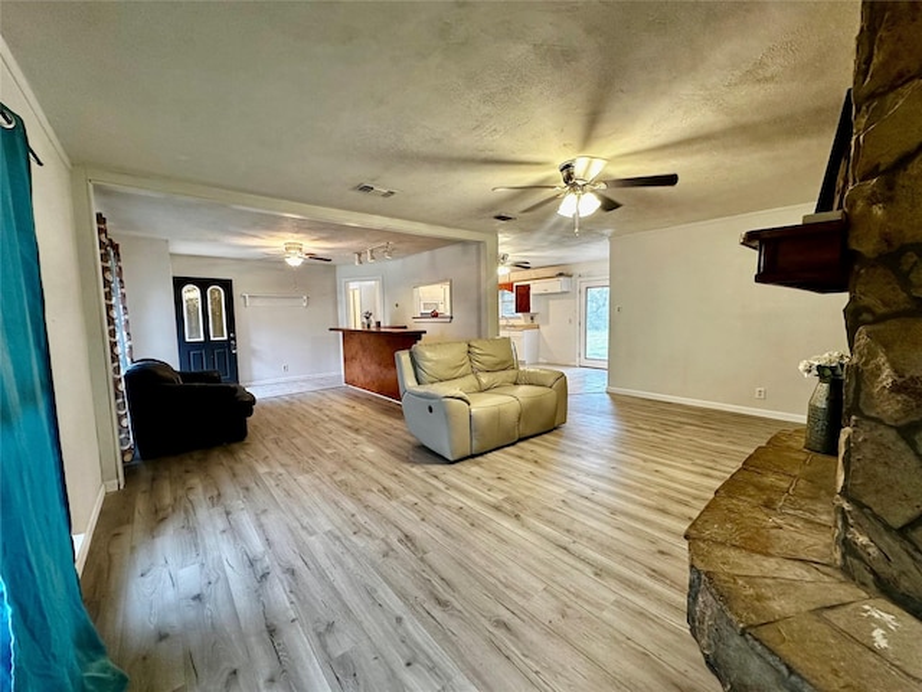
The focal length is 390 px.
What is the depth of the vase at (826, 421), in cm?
184.1
